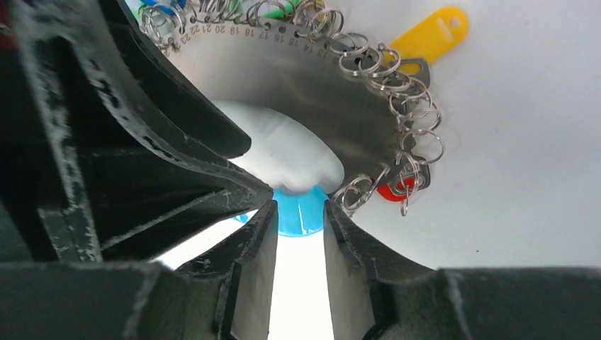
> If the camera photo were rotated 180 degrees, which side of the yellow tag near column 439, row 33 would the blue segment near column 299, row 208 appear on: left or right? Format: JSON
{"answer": "right"}
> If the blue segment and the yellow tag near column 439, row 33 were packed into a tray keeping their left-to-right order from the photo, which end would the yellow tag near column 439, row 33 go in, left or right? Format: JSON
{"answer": "right"}
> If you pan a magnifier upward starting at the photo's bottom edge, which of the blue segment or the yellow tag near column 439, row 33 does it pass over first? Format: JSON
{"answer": "the blue segment"}
